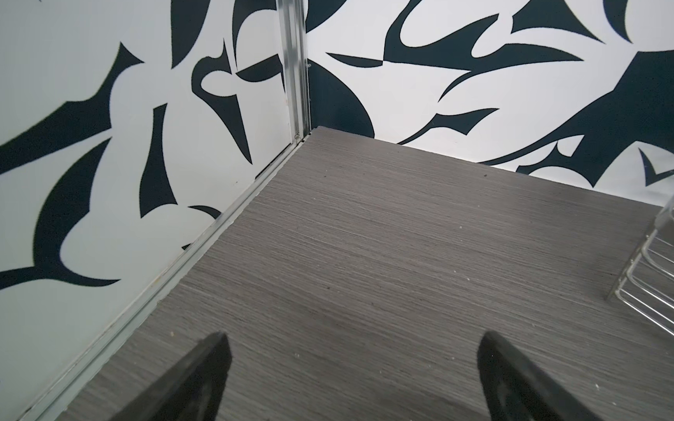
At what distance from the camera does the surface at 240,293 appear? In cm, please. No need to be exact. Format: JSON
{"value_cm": 27}
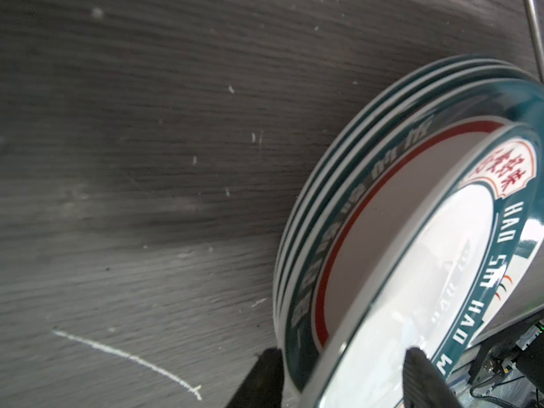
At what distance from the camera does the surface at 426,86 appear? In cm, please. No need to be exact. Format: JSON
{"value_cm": 9}
